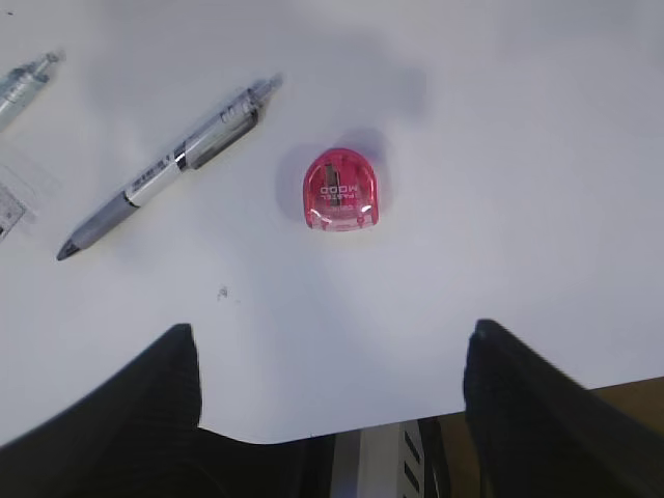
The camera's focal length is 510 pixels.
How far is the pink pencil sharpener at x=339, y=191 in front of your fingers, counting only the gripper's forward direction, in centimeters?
12.9
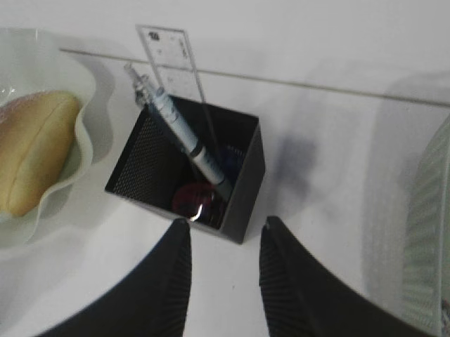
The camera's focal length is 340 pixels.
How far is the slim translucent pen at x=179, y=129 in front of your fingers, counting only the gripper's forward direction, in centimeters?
9.8
